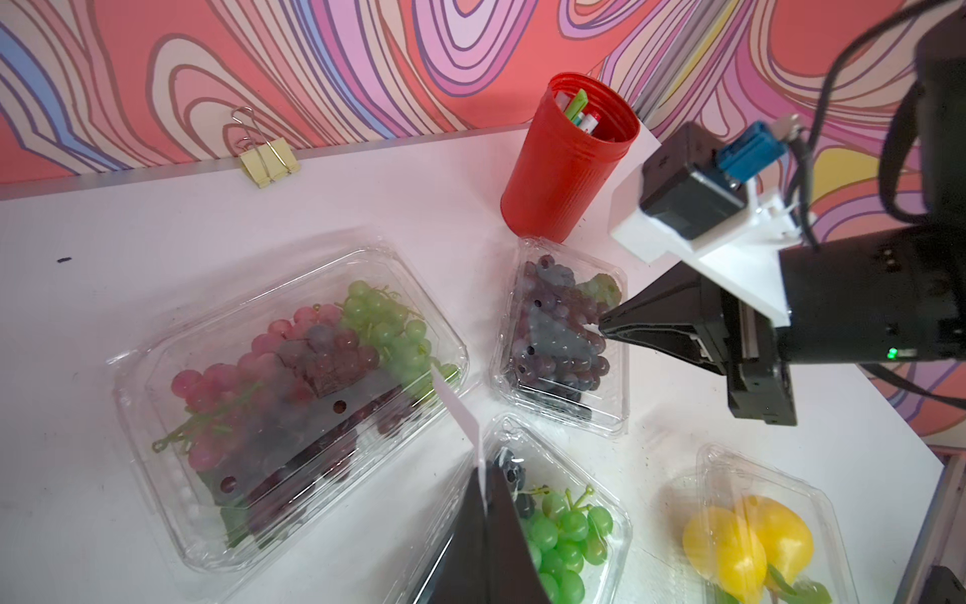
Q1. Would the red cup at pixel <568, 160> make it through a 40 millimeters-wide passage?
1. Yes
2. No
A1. 2. No

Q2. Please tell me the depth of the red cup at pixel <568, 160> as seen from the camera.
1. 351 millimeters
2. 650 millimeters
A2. 1. 351 millimeters

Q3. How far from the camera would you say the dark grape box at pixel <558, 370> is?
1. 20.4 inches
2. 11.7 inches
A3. 2. 11.7 inches

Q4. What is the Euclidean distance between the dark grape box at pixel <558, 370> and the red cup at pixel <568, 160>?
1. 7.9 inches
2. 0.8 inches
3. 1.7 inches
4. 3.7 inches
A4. 1. 7.9 inches

